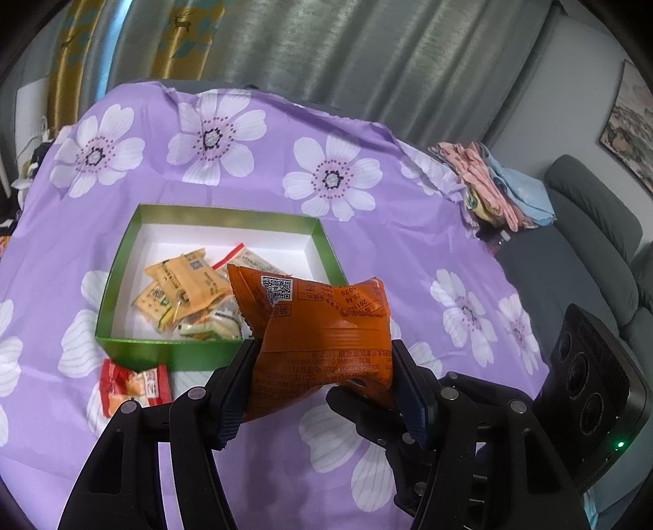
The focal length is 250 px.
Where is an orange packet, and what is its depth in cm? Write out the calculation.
Pixel: (323, 334)
Endpoints: (262, 340), (389, 328)
Span in pixels = √((389 − 262)² + (340 − 328)²) = 128 px
Physical span ≈ 5.2 cm
Depth = focal length × physical span ÷ span in pixels = 250 × 5.2 ÷ 128 = 10.2 cm
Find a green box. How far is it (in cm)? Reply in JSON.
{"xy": [277, 236], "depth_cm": 37.6}
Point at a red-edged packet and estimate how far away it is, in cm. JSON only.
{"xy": [148, 387], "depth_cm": 17.9}
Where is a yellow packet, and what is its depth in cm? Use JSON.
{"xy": [189, 282], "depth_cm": 23.6}
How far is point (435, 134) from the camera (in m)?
1.030
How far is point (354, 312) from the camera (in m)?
0.101
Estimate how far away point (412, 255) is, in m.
0.537
